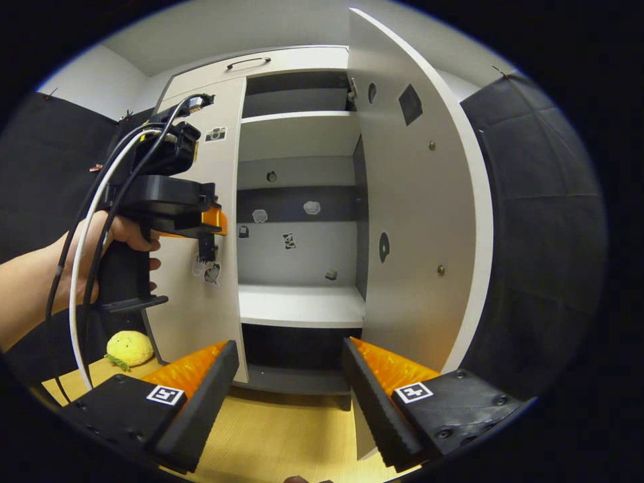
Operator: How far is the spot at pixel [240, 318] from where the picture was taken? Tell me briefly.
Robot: Around 35.6 cm.
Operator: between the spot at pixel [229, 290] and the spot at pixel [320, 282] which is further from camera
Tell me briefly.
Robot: The spot at pixel [320, 282], it's more distant.
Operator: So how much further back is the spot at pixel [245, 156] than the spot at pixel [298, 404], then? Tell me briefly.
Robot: By about 16.4 cm.
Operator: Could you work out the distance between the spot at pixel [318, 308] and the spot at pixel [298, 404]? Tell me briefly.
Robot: Around 33.4 cm, point to point.
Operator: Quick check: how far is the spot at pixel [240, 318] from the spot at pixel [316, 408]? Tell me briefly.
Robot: Roughly 36.6 cm in a straight line.
